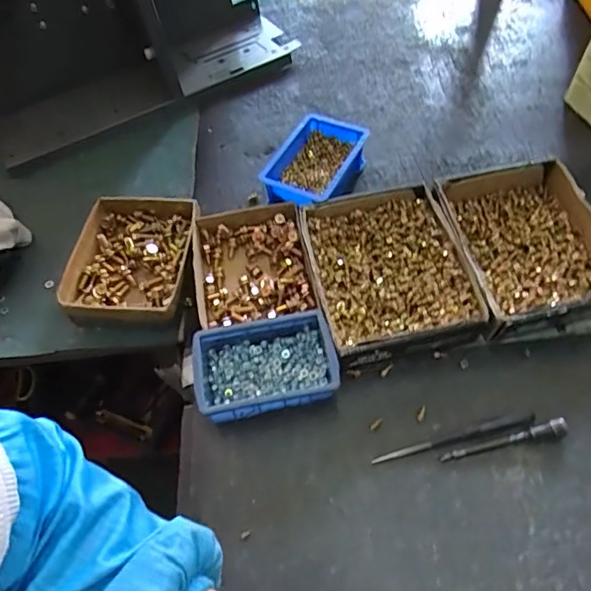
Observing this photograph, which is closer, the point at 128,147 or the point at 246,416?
the point at 246,416

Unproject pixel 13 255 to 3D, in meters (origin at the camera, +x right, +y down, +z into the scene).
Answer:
(-0.375, -0.053, 0.661)

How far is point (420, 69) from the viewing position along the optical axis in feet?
2.815

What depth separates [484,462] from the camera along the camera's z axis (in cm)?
50.4

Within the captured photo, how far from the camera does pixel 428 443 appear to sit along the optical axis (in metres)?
0.515

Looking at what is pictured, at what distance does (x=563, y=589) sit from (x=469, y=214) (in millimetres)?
423

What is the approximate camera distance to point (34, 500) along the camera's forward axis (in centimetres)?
28.9

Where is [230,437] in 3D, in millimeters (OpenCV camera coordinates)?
(-69, 151, 529)

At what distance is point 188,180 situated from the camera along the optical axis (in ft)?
2.309

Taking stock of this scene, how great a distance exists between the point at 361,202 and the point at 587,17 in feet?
2.199

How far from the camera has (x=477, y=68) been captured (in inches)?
33.80

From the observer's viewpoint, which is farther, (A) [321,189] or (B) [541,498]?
(A) [321,189]

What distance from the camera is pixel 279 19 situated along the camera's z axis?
1012 millimetres

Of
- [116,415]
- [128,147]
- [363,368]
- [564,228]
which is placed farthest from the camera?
[116,415]

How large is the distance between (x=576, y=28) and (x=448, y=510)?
2.975ft

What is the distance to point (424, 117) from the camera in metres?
0.790

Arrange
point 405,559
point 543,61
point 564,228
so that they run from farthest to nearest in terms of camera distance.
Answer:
point 543,61 > point 564,228 > point 405,559

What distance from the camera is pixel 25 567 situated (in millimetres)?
287

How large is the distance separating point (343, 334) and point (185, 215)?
27.7cm

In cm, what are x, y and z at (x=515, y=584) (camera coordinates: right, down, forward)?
(19.9, 26.1, 45.0)

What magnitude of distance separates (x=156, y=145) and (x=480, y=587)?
70.3cm

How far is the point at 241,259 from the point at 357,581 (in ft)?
1.247

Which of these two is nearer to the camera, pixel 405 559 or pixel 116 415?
pixel 405 559
